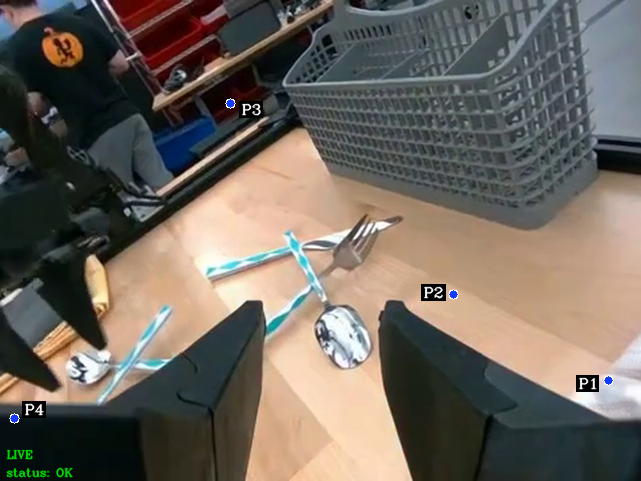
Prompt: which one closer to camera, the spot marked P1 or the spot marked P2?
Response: spot marked P1

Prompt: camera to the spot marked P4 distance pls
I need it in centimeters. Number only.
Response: 3.2

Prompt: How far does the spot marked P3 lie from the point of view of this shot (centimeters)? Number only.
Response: 366.3

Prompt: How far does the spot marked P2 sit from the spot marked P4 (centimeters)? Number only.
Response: 32.0

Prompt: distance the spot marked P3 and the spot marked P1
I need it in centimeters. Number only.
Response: 378.6

